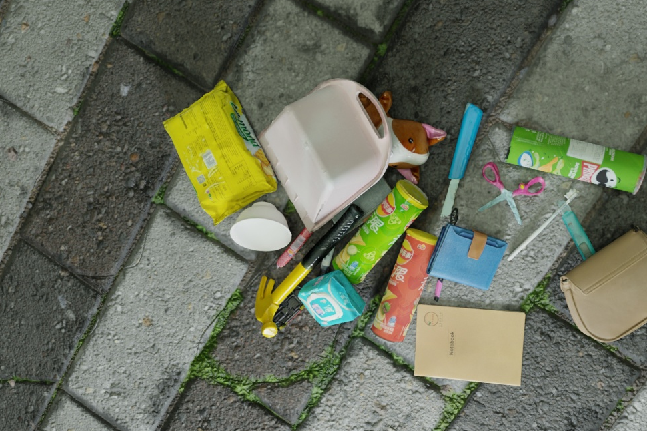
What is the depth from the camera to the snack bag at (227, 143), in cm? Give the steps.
Edge pixels: (195, 101), (245, 206)
True size parallel to the image plane ≈ 22.7 cm
Size in the image = √((245 - 195)² + (206 - 101)²) = 116 px
Focal length ≈ 610 px
Distance from the camera = focal length × true size / size in the image = 610 × 22.7 / 116 = 119.4 cm
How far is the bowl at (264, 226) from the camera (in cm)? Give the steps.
Edge pixels: (229, 233), (291, 233)
True size parallel to the image plane ≈ 12.2 cm
Size in the image = 291 - 229 = 62 px
Distance from the camera = focal length × true size / size in the image = 610 × 12.2 / 62 = 120.0 cm
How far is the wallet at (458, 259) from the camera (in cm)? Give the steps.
Edge pixels: (435, 247), (497, 268)
True size parallel to the image plane ≈ 12.2 cm
Size in the image = √((497 - 435)² + (268 - 247)²) = 65 px
Distance from the camera = focal length × true size / size in the image = 610 × 12.2 / 65 = 114.5 cm
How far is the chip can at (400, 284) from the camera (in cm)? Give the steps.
Edge pixels: (425, 231), (385, 339)
True size parallel to the image plane ≈ 22.1 cm
Size in the image = √((425 - 385)² + (339 - 231)²) = 115 px
Distance from the camera = focal length × true size / size in the image = 610 × 22.1 / 115 = 117.2 cm
